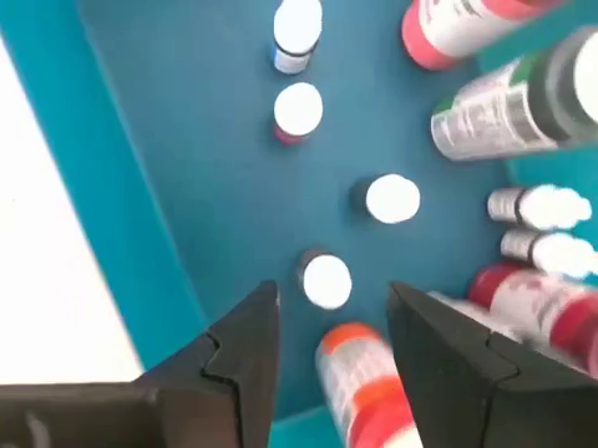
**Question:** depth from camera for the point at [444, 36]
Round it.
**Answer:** 0.16 m

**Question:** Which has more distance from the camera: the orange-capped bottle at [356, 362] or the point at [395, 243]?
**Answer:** the point at [395, 243]

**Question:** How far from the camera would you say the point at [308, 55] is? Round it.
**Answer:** 0.16 m

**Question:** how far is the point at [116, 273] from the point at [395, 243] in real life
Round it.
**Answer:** 0.13 m

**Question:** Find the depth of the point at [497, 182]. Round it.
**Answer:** 0.20 m

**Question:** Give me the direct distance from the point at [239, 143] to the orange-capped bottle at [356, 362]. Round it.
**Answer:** 0.11 m

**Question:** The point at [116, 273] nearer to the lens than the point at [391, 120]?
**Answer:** yes

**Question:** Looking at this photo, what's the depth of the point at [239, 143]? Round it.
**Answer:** 0.18 m

